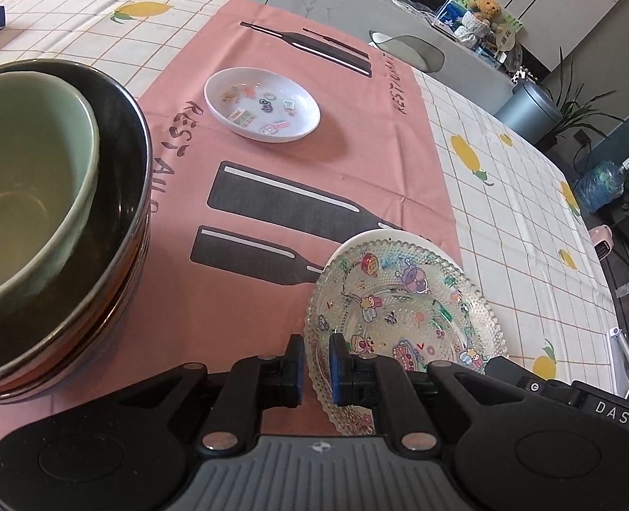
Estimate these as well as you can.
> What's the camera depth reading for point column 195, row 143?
About 217 mm
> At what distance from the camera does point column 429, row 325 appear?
About 207 mm
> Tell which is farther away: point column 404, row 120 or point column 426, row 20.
Point column 426, row 20
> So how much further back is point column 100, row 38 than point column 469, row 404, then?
About 166 mm
